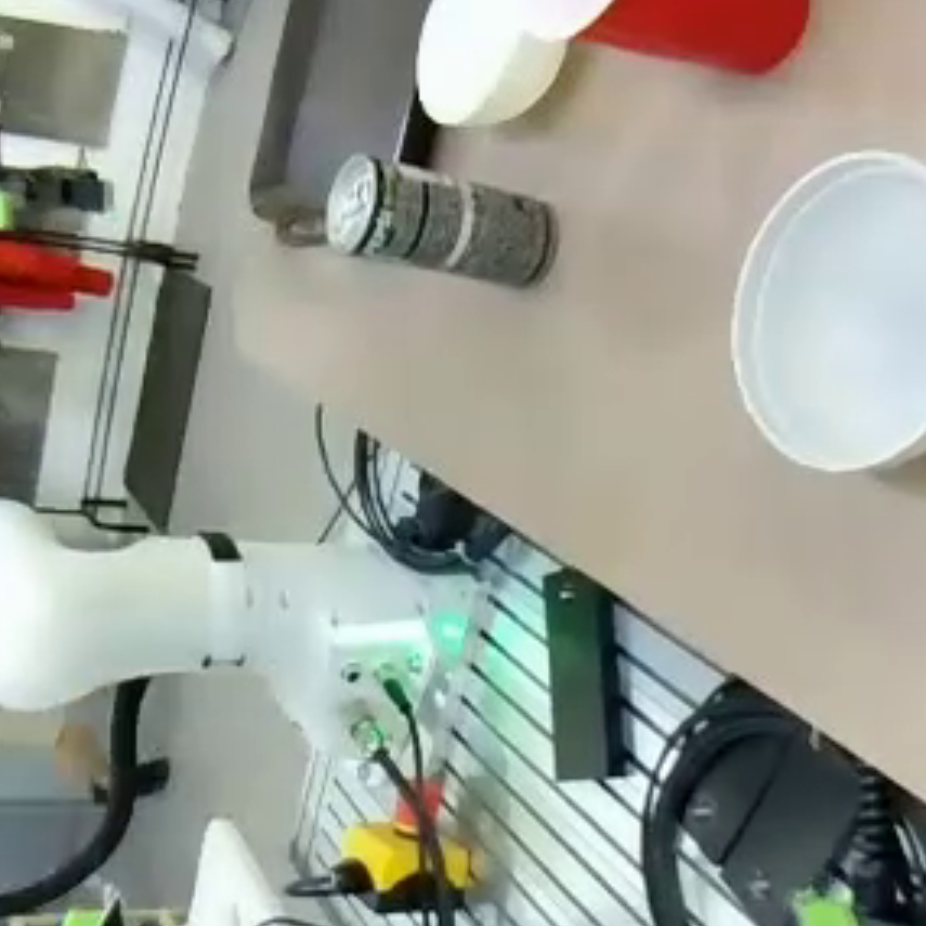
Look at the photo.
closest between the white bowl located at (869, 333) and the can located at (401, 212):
The white bowl.
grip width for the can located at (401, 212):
0.05 m.
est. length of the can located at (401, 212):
0.12 m.
